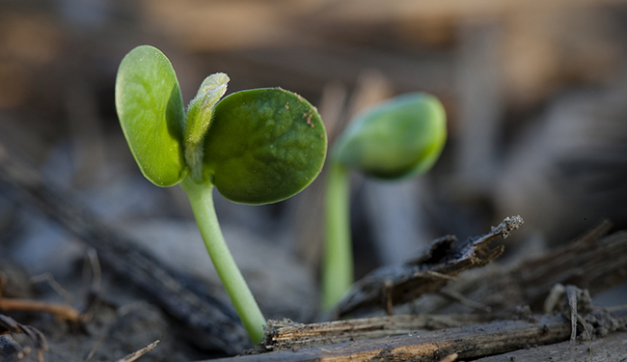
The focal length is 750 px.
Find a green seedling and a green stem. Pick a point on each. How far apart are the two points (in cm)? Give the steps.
Green seedling: at (217, 150), depth ~ 10.0 cm
Green stem: at (223, 258), depth ~ 10.0 cm
Difference across the image ~ 1.4 cm
Depth difference = 10.0 - 10.0 = 0.0 cm
Straight-line distance = sqrt(difference across the image**2 + depth difference**2) = sqrt(1.4**2 + 0.0**2) = 1.4 cm
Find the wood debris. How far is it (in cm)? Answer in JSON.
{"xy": [426, 270], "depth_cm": 10.2}
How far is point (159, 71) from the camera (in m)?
0.093
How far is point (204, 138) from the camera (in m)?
0.101
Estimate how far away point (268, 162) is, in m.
0.098
